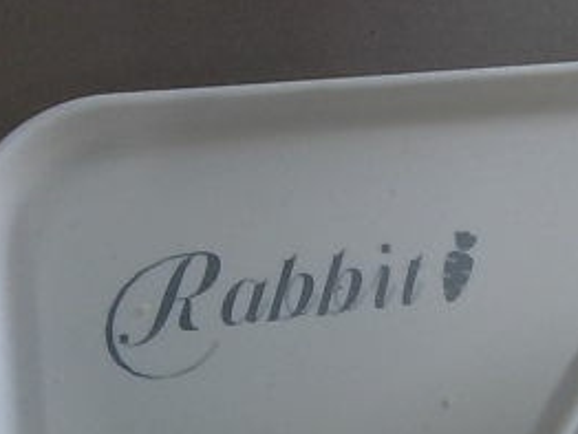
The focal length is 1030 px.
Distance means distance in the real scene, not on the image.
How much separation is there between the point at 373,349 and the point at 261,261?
0.034 metres

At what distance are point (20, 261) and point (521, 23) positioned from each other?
134mm

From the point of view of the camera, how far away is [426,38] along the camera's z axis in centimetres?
25.3

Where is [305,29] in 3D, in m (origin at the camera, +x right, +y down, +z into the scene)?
(0.004, -0.046, 0.250)

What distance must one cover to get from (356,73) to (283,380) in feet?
0.249

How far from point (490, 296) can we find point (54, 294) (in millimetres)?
101

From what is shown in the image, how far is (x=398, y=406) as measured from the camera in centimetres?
23.9

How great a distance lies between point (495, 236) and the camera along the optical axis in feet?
0.811

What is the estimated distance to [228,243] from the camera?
0.787 feet

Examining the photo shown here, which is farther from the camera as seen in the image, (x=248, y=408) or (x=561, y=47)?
(x=561, y=47)

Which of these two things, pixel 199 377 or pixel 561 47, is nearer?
pixel 199 377

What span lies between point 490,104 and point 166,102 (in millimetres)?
79

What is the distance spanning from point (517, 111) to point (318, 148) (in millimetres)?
51

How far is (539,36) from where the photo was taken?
257 millimetres

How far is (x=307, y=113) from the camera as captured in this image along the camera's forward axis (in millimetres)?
244

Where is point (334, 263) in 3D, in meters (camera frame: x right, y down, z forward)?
(0.011, 0.011, 0.242)

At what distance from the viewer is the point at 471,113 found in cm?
25.0

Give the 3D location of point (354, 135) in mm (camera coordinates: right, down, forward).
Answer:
(16, -20, 247)

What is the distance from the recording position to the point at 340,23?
251 mm

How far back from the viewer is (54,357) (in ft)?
0.762
